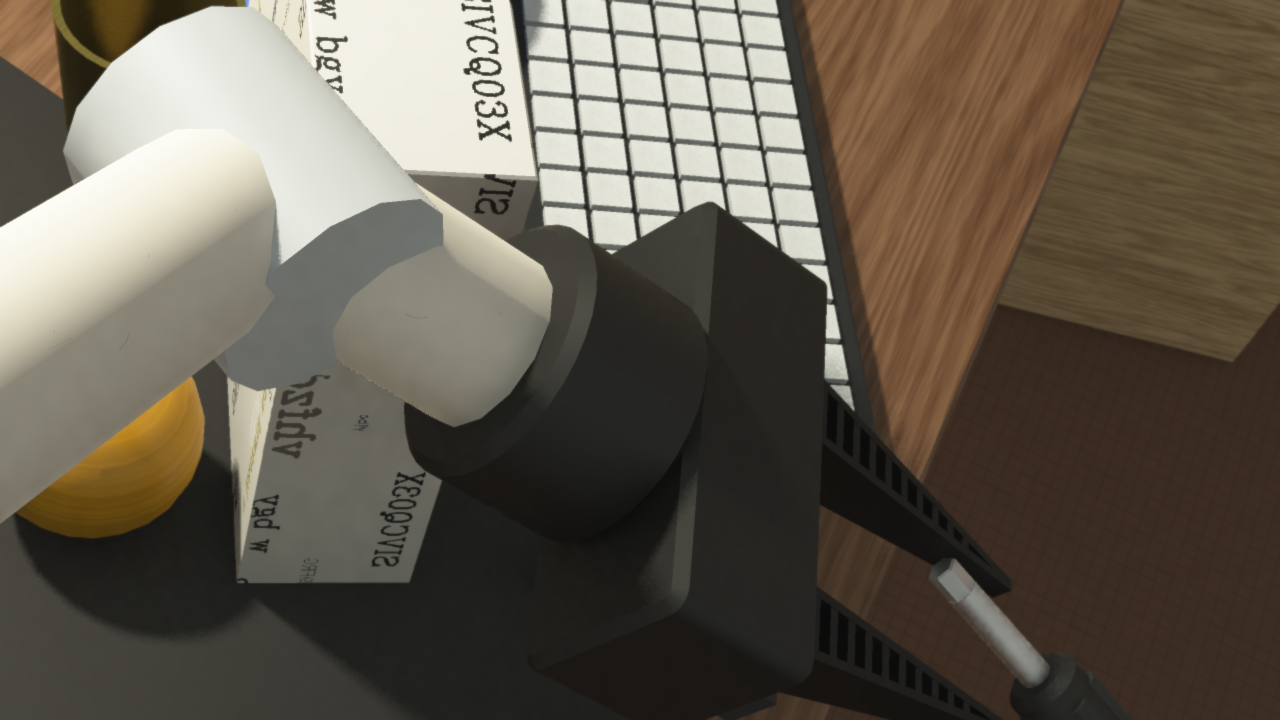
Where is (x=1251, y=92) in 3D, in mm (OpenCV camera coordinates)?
(483, -211, 1758)

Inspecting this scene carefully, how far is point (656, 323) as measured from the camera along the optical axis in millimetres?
527

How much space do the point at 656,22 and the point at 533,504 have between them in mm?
437

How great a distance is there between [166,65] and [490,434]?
0.364ft

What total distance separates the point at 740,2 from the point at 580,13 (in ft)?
0.240

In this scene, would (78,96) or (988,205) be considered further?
(988,205)

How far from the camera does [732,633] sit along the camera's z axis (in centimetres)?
51.7

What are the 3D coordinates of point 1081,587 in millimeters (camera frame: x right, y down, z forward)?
(363, 187, 1830)

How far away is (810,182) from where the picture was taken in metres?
0.894

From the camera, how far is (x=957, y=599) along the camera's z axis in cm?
63.6

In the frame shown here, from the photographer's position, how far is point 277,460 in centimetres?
68.3

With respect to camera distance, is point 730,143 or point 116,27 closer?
point 116,27

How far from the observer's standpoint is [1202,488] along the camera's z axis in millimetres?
1925

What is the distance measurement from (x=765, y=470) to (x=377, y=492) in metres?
0.196

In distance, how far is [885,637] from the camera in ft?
1.933

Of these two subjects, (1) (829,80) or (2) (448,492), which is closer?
(2) (448,492)

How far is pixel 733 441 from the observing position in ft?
1.778

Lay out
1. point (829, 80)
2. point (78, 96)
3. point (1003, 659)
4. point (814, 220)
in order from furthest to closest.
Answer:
point (829, 80) → point (814, 220) → point (78, 96) → point (1003, 659)

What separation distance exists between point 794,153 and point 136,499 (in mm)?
324

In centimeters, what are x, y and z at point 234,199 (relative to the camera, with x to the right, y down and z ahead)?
(-8.3, -3.3, 45.3)

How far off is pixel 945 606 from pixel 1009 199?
0.892 metres

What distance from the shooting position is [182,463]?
2.334 feet

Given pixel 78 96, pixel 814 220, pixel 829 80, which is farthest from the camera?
pixel 829 80
